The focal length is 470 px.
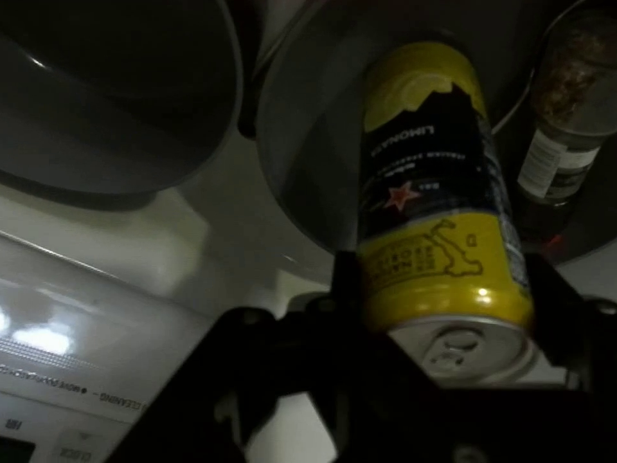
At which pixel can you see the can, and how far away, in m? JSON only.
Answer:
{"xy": [431, 180], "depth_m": 0.149}

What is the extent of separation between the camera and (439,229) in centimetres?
13.8

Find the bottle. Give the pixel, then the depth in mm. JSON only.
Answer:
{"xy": [572, 121], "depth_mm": 190}

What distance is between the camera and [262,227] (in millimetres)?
355

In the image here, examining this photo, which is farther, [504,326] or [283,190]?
[283,190]

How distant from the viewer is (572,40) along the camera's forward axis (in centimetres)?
18.0

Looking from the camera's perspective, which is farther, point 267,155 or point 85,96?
point 85,96

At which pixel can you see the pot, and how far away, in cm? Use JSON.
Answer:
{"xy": [84, 154], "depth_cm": 26.5}

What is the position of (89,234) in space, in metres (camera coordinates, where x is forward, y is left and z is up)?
(0.300, 0.132, -0.002)

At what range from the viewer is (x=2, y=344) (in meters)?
0.20

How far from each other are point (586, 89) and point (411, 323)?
0.13 meters

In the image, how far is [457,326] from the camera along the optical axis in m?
0.13

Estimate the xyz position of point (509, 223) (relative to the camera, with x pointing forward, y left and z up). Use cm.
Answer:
(14.8, -6.5, 0.3)

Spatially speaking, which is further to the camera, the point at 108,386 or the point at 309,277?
the point at 309,277

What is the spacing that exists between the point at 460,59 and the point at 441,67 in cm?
1.5

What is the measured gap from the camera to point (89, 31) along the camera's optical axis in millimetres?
269

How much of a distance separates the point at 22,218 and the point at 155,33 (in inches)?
5.09

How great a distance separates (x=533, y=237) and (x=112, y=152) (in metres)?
0.24

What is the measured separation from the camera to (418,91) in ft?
0.58

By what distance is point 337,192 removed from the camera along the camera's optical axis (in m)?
0.28
